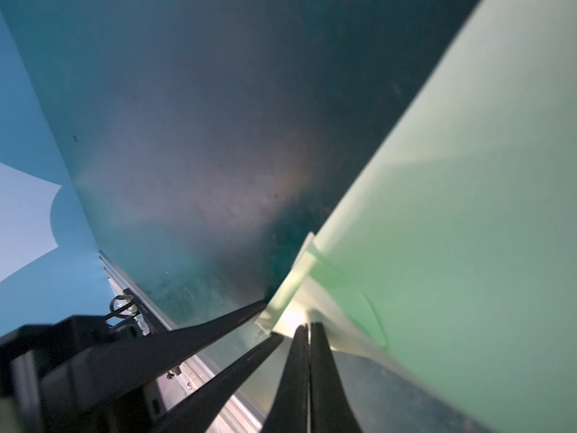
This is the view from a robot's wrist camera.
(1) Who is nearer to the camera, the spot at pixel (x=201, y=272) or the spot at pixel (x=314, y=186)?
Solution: spot at pixel (x=314, y=186)
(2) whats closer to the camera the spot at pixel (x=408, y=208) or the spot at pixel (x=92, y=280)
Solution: spot at pixel (x=408, y=208)
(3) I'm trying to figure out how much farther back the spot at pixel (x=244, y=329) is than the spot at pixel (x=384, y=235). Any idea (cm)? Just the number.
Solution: 11
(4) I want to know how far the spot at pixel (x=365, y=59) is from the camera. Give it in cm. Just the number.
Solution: 6
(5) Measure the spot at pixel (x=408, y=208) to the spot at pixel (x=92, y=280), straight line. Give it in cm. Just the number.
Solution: 77
